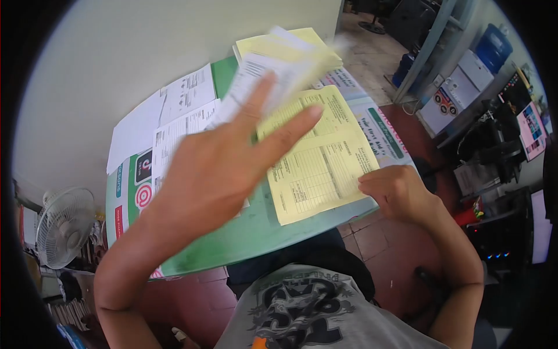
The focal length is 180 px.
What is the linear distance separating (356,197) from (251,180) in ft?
0.802

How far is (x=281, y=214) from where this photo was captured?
30.4 cm

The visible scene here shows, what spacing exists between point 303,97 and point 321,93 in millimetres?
46

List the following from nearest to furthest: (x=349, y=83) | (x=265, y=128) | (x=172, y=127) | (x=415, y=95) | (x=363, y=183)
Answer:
(x=265, y=128), (x=363, y=183), (x=172, y=127), (x=349, y=83), (x=415, y=95)

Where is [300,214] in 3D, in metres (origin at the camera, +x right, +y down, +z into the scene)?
(0.028, 0.063, 0.302)

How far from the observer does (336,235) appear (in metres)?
0.506

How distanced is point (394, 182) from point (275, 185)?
201 millimetres

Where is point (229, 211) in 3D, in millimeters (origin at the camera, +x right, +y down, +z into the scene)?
(-40, 25, 126)

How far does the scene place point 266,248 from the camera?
12.20 inches

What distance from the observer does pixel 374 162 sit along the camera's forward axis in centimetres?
31.7

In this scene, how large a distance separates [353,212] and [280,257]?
23.6 cm

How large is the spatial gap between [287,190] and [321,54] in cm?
42.8

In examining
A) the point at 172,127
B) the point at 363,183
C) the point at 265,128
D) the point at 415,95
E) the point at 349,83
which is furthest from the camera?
the point at 415,95

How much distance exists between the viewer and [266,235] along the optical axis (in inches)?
12.28

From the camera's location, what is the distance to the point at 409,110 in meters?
1.212

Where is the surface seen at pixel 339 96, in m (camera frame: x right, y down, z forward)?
(0.129, -0.190, 0.376)

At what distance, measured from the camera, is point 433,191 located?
1.025 meters

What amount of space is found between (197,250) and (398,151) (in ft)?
1.606

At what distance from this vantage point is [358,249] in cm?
93.7

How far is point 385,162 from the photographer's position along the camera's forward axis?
0.345 meters

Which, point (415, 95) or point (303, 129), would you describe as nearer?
point (303, 129)

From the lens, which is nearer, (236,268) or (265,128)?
(265,128)

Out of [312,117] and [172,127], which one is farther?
[172,127]
